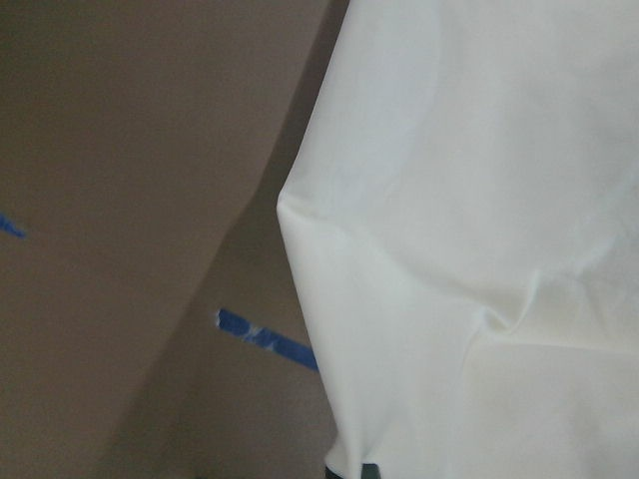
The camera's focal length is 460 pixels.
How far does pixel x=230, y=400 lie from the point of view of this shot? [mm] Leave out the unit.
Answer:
267
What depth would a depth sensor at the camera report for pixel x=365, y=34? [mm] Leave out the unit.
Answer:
258
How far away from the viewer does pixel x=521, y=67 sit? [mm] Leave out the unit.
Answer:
287
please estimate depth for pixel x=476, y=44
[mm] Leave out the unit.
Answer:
278
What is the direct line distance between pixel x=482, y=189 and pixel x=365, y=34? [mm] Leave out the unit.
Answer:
109
